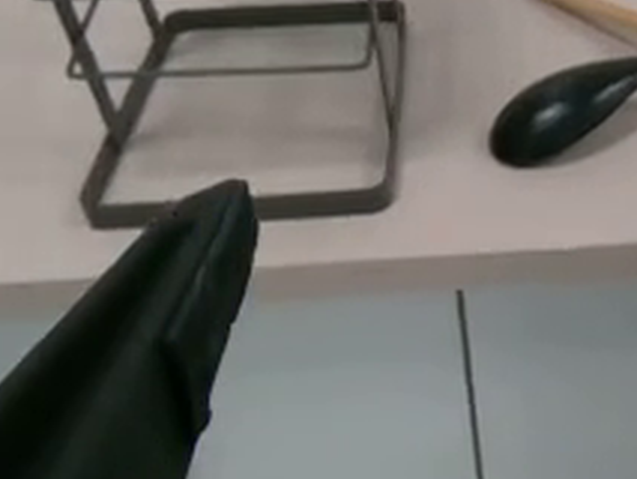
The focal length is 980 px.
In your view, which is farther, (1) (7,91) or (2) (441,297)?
(1) (7,91)

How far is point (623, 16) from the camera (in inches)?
17.36

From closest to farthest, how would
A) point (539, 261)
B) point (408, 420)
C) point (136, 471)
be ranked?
point (136, 471)
point (539, 261)
point (408, 420)

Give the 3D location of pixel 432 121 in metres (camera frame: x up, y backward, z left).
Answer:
(0.050, -0.419, -0.048)

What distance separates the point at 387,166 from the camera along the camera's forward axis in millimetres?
380

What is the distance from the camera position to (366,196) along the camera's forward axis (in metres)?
0.373

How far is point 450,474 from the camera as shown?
45.7 cm

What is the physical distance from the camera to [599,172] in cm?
37.4

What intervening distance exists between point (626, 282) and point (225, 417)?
7.27 inches

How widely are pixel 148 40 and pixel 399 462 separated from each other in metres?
0.232

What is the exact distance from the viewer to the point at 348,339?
402mm

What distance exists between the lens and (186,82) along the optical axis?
1.531ft

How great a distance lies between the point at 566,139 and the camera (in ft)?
1.245

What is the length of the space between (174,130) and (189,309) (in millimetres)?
336

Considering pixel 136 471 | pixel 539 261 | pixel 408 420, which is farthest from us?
pixel 408 420

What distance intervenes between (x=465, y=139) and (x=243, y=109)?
99 millimetres

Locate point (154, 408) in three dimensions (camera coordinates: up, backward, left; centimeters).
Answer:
(-1.7, -10.4, 1.6)

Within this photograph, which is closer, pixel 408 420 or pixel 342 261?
pixel 342 261

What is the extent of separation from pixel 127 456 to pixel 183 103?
36.7 cm

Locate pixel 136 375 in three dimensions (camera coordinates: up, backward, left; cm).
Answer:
(-1.3, -10.0, 1.7)

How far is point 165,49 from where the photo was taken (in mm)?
492

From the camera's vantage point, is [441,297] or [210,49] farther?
[210,49]

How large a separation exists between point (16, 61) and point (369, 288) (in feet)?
0.782
